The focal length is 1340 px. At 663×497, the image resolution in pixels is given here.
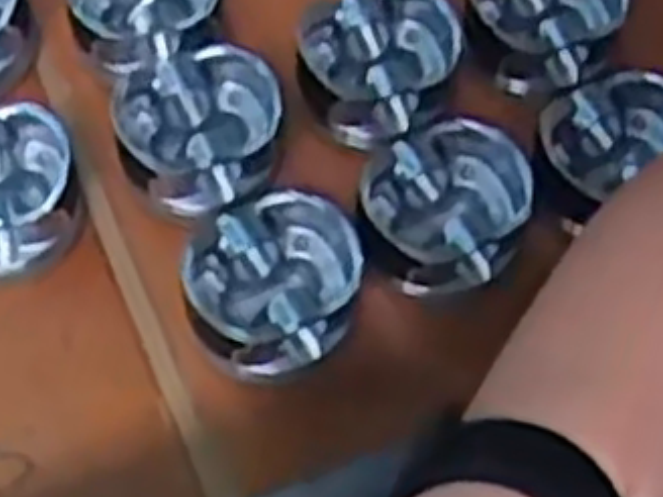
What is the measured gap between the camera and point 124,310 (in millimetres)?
676

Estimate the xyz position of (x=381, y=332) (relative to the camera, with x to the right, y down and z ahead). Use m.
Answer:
(0.025, 0.042, 0.674)

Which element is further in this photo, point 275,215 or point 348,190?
point 348,190

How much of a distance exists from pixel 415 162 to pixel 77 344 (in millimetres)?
193

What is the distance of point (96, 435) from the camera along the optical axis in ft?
2.124

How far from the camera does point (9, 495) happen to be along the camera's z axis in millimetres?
632

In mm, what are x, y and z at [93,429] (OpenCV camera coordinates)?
(-115, 88, 649)

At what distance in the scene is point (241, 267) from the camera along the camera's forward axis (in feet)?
2.172

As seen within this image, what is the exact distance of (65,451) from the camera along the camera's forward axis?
2.107 ft

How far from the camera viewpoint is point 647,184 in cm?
40.8

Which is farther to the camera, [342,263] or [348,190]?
[348,190]

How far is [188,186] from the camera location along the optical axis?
66.4cm

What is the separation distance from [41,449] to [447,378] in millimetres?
203

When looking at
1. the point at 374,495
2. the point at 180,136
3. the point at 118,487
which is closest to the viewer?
the point at 374,495

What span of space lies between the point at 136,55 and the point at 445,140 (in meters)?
0.170

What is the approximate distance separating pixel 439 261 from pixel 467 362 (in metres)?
0.062

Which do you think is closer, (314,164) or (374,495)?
(374,495)

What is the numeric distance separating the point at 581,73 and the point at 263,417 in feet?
0.843

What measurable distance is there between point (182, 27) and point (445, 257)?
0.189 metres

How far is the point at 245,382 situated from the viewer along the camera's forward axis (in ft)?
2.152

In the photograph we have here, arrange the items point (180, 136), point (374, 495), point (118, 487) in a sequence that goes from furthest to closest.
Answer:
point (180, 136), point (118, 487), point (374, 495)

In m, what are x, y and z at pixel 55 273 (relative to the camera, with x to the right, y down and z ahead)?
(-0.144, 0.013, 0.698)

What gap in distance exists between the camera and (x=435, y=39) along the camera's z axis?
0.733m
